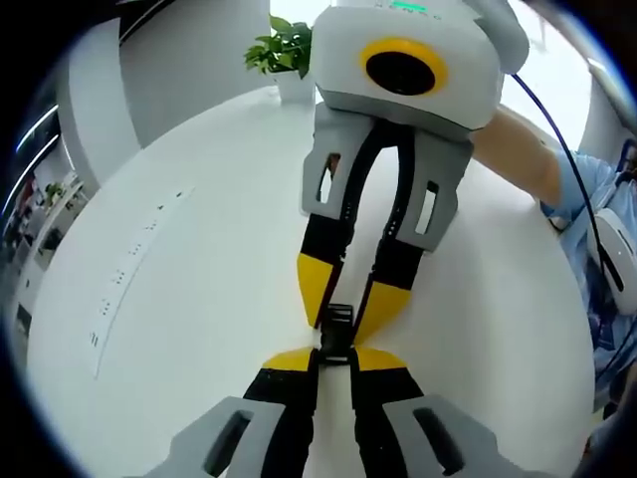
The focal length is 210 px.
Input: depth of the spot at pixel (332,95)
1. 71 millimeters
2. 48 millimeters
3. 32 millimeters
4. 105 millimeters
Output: 1
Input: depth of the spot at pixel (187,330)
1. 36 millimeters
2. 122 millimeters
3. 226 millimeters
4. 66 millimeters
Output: 2
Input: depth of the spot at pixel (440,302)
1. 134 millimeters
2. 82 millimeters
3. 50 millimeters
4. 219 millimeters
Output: 1
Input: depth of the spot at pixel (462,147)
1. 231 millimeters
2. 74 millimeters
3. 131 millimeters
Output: 2
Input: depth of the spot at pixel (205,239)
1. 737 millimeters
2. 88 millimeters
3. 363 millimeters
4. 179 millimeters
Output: 4
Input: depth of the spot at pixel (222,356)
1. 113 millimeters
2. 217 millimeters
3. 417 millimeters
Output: 1
